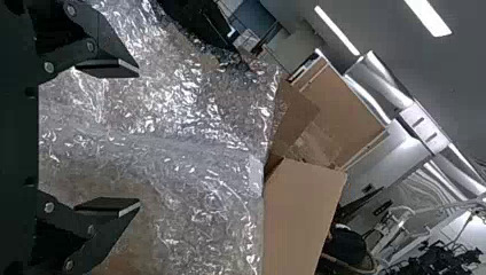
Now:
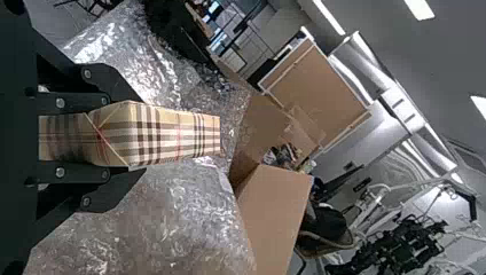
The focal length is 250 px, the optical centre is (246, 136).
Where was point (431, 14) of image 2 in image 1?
[448, 31]
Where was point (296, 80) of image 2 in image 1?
[310, 99]
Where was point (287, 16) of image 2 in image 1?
[300, 39]
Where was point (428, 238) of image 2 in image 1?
[460, 269]
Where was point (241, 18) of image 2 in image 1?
[256, 42]
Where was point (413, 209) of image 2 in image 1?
[440, 236]
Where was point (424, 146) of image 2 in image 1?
[449, 167]
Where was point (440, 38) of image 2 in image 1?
[459, 54]
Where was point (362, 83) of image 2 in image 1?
[379, 102]
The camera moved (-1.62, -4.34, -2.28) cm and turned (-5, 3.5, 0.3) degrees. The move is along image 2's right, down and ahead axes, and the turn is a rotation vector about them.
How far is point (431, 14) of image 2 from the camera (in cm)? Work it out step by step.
Same point in image 1: (448, 31)
Lens distortion: small
With the camera's turn undone = (448, 31) rotated by (5, -3.5, -0.3) degrees = (431, 9)
Disparity in y = 9 − 14 = -5 px, too small to triangulate
Estimated depth ≈ 252.5 cm
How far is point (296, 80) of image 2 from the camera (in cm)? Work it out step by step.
Same point in image 1: (310, 99)
Lens distortion: small
With the camera's turn undone = (310, 99) rotated by (5, -3.5, -0.3) degrees = (295, 77)
Disparity in y = 77 − 80 = -3 px, too small to triangulate
Estimated depth ≈ 336.6 cm
